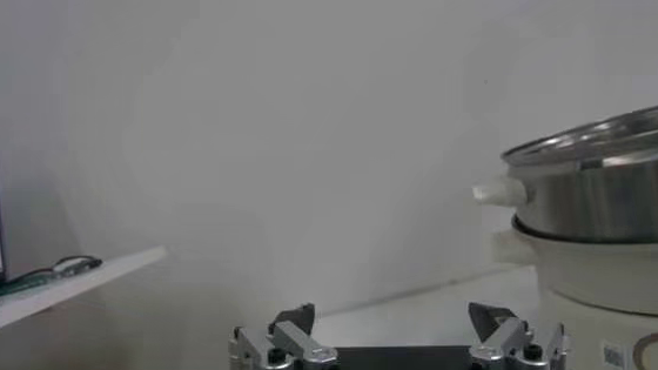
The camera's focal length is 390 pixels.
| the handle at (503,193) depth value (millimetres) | 354 |
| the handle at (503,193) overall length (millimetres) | 47 |
